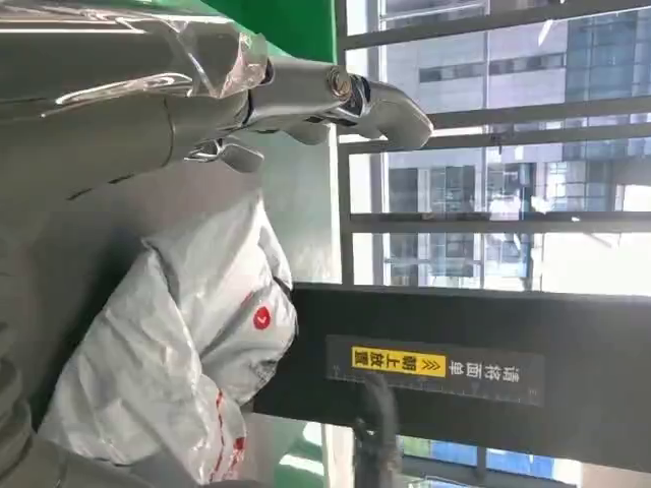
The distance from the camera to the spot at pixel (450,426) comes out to 39.4 cm.
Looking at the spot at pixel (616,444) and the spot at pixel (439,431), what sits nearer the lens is the spot at pixel (616,444).
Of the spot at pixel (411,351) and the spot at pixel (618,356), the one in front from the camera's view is the spot at pixel (618,356).
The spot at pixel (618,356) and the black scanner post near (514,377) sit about 7.9 cm from each other.
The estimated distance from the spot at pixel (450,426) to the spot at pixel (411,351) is 7.4 cm.
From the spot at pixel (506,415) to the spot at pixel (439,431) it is 6.3 cm.
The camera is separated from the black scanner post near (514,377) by 36.4 cm.
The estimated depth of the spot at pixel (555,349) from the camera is 34.9 cm.
